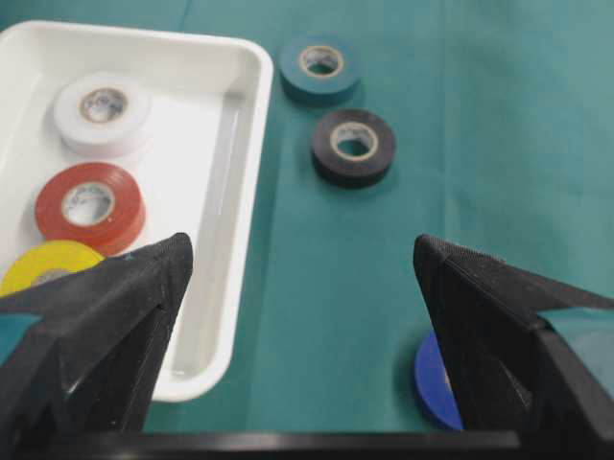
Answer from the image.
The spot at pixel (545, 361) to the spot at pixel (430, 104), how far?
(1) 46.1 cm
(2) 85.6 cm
(1) 46.1 cm

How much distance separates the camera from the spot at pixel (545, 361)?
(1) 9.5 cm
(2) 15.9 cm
(1) 9.5 cm

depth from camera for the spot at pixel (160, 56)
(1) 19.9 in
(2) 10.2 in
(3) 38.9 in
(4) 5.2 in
(1) 19.9 in

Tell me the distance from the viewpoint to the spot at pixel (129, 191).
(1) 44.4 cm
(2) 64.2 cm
(1) 44.4 cm

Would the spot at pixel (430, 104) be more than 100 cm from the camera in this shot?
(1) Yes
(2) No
(2) No

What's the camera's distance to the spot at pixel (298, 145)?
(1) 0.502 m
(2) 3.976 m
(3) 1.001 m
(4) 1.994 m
(1) 0.502 m

